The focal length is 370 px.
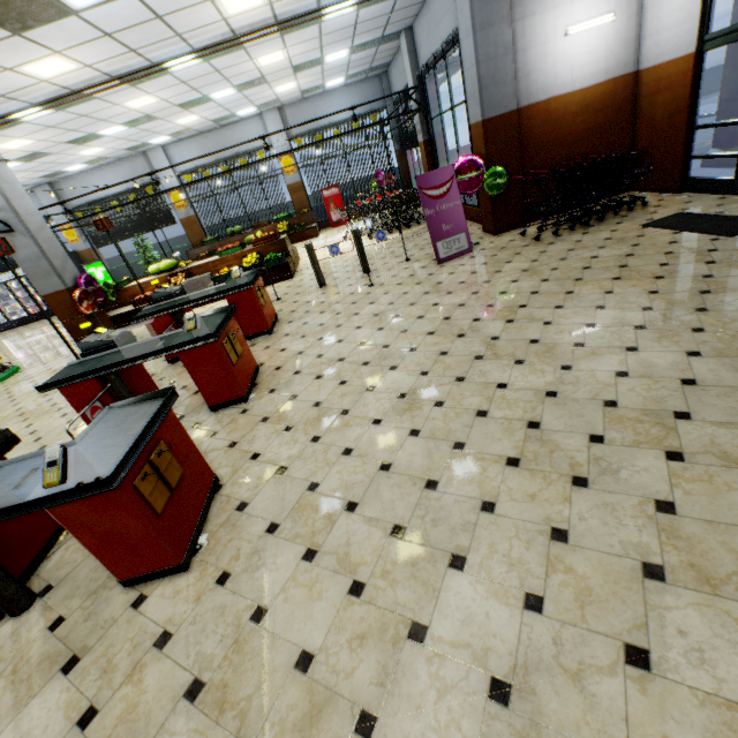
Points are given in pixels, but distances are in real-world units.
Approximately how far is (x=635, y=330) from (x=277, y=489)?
150 inches

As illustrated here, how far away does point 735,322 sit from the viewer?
134 inches

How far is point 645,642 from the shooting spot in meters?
1.66

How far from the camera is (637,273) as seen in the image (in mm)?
4773

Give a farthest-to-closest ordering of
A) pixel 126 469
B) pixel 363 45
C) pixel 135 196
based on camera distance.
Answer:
pixel 135 196, pixel 363 45, pixel 126 469

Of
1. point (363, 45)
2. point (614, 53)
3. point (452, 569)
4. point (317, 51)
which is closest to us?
point (452, 569)

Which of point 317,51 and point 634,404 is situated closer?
point 634,404

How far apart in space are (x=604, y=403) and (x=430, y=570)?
6.42 feet

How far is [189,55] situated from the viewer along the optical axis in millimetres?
7250

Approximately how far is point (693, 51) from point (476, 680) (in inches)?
372

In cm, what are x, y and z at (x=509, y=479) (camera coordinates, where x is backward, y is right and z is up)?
(-261, 99, -78)

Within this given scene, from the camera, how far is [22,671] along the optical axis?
2.36 m

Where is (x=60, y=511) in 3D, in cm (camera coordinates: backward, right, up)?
(-228, -191, -88)

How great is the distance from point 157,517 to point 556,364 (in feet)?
11.8

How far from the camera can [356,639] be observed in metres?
1.99

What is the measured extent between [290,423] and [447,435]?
174 centimetres

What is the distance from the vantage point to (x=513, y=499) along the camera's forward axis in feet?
8.06

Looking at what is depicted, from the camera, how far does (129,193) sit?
52.7 ft

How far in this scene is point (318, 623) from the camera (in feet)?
6.95

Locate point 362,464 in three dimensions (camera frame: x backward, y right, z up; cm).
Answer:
(-314, -5, -81)

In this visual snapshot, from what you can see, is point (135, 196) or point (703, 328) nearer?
point (703, 328)

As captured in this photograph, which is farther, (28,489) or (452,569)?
(28,489)

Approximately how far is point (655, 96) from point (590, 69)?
131 cm
